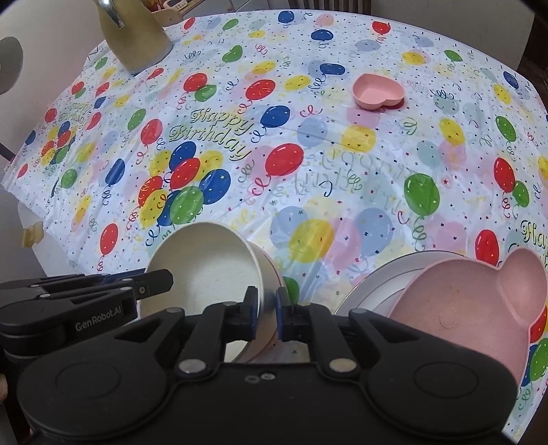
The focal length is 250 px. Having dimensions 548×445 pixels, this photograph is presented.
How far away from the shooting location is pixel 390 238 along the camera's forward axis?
0.765ft

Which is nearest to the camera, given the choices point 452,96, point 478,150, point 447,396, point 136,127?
point 447,396

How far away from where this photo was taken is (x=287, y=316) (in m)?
0.100

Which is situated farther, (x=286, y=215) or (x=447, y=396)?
(x=286, y=215)

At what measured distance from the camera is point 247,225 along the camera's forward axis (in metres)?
0.274

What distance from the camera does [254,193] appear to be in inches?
11.24

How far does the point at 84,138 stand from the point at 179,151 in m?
0.310

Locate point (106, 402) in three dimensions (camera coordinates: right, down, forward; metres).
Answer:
(-0.034, 0.036, 0.037)

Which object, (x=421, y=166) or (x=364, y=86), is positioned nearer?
(x=421, y=166)

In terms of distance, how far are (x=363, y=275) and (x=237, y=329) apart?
0.170 m

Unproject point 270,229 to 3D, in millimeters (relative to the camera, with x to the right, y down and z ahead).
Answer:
(1, -3, 266)

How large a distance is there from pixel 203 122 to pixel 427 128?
0.313m

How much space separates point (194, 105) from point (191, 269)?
0.300 m

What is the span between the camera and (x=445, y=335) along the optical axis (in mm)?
172

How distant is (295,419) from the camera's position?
0.040 metres

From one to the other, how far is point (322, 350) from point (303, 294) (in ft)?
0.572

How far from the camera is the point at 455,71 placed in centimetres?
27.9

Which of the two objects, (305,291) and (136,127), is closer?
(305,291)

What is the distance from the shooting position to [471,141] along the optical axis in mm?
238

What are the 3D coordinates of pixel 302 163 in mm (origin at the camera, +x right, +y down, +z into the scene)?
(39, -80, 284)

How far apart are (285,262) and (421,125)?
243mm

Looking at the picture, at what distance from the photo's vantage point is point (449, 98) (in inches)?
10.46

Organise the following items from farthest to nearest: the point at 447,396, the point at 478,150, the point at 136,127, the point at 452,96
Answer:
the point at 136,127, the point at 452,96, the point at 478,150, the point at 447,396
